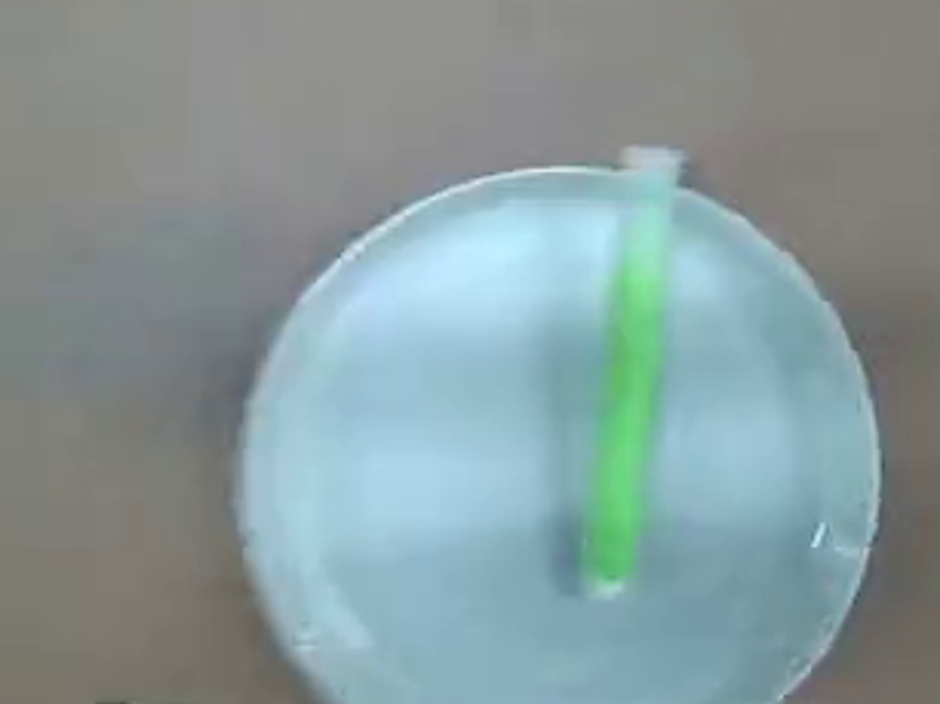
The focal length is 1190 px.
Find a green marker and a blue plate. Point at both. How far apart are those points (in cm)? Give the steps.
Green marker: pixel (628, 382), depth ≈ 34.2 cm
Blue plate: pixel (416, 505), depth ≈ 35.5 cm
Gap across the image ≈ 7.2 cm
Depth gap = 35.5 - 34.2 = 1.3 cm
Total distance = √(gap across the image² + depth gap²) = √(7.2² + 1.3²) = 7.3 cm
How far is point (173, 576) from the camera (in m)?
0.36
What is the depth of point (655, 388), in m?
0.35
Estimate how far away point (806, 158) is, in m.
0.36
